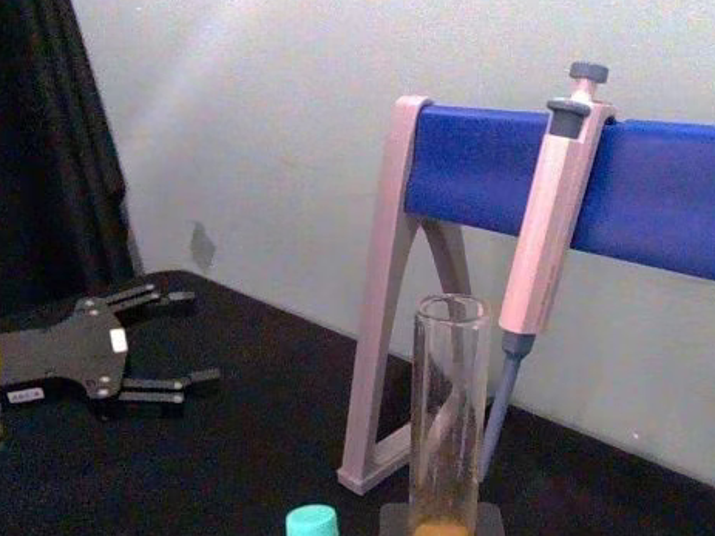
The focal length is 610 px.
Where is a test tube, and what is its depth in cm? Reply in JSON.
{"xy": [451, 322], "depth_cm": 11.8}
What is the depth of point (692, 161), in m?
0.280
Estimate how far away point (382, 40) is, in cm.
52.0
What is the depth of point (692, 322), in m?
0.425
